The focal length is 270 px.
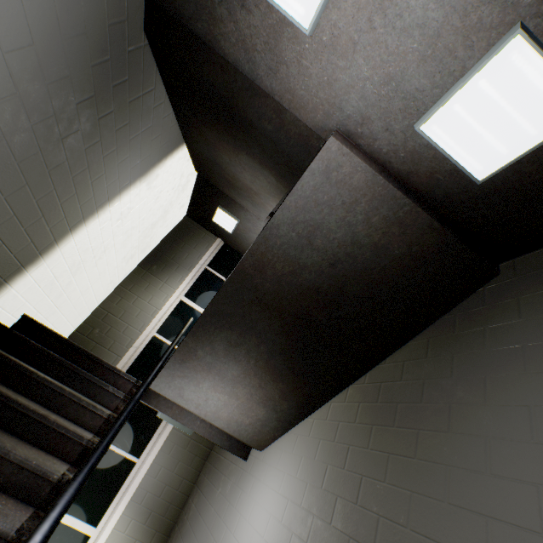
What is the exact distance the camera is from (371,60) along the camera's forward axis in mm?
1411

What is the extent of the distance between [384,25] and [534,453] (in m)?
2.07

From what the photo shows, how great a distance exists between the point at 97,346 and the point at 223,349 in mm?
3147

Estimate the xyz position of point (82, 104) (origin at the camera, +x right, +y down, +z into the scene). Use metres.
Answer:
(-1.30, -1.15, 1.87)

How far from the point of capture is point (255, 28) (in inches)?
59.9

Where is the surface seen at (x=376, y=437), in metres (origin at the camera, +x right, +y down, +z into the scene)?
(0.75, 1.19, 1.94)

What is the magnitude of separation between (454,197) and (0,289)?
3562 millimetres

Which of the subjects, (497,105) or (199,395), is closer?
(497,105)

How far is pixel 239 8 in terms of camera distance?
4.87 feet

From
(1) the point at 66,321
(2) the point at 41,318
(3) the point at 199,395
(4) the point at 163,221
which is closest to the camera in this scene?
(3) the point at 199,395

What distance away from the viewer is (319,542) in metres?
1.83

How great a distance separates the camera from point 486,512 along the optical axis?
3.98 feet

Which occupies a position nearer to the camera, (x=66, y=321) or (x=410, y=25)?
(x=410, y=25)

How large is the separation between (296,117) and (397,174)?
813 millimetres

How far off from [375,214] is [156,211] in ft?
12.0

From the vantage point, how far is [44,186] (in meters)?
2.03

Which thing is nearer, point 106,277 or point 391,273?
point 391,273

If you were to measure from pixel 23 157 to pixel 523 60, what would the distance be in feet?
8.91

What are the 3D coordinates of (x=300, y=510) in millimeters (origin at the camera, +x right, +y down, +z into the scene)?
(224, 1883, 2149)

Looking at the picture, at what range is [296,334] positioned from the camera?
2387mm

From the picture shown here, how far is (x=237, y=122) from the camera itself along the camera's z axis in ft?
7.58

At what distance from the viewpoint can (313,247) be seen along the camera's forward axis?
2.01m

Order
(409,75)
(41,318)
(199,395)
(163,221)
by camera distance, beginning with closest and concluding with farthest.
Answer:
(409,75), (199,395), (41,318), (163,221)
